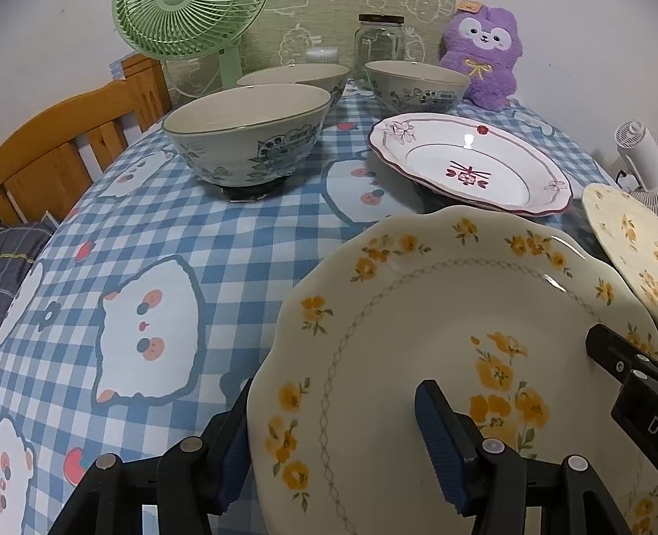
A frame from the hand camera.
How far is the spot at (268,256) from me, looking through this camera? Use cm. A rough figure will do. 19 cm
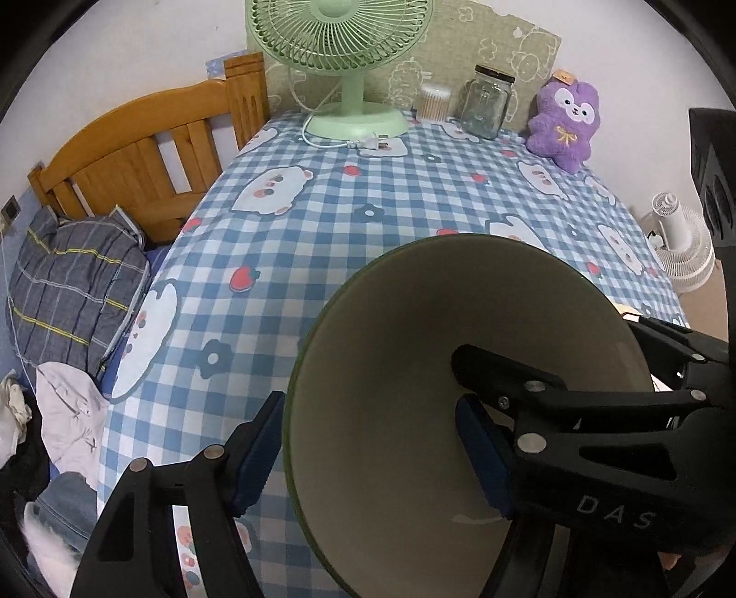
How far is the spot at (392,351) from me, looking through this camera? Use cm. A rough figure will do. 10 cm
